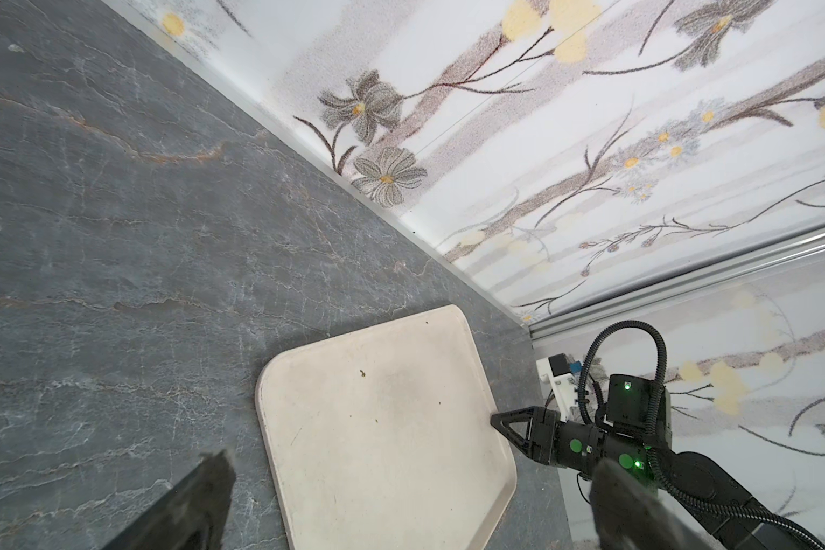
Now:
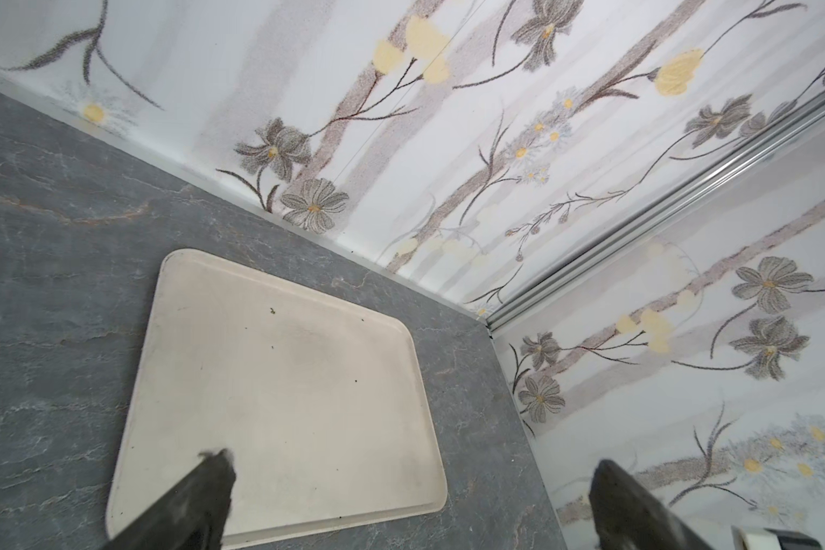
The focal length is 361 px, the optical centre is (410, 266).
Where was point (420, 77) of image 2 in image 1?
[550, 53]
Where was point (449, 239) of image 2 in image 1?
[519, 239]
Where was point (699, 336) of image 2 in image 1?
[779, 407]
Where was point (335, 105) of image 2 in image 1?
[443, 68]
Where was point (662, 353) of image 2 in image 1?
[729, 414]
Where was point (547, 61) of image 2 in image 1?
[705, 61]
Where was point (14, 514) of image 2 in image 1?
[44, 519]
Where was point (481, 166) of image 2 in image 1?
[581, 169]
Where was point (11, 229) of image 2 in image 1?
[71, 154]
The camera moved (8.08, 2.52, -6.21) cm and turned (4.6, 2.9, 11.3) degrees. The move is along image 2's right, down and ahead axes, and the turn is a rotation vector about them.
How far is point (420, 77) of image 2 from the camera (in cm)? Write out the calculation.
Match in image 1: (550, 53)
Lens distortion: small, but non-square pixels can throw off triangulation
Estimated depth ≈ 49.9 cm
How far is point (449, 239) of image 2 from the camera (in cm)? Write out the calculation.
Match in image 1: (519, 239)
Lens distortion: small
With the camera's turn undone = (519, 239) rotated by (-4.6, -2.9, -11.3) degrees = (495, 249)
Disparity in x = 495 - 449 = 46 px
Pixels from centre = 495 - 410 = 85 px
Depth = (focal length · move right - pixels from centre · move ahead) / disparity = (361 · 8.08 - 85 · (-6.21)) / 46 = (2916.88 - (-527.85)) / 46 = 3444.73 / 46 = 74.9 cm
